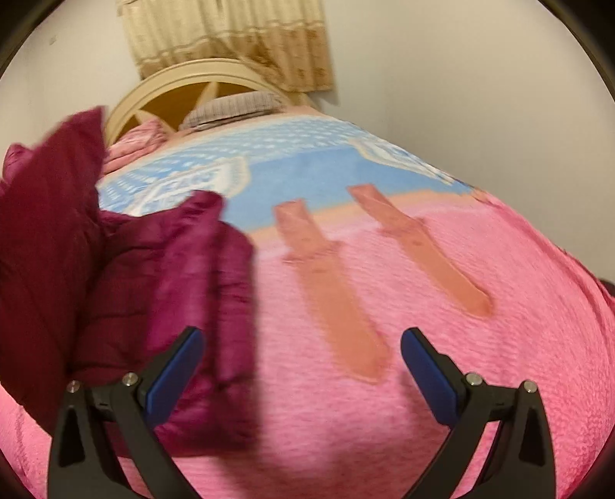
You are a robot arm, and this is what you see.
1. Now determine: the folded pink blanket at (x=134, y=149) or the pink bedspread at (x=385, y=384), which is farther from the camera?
It would be the folded pink blanket.
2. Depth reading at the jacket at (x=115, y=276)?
181 mm, roughly.
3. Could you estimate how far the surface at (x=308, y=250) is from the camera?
Close to 263 mm.
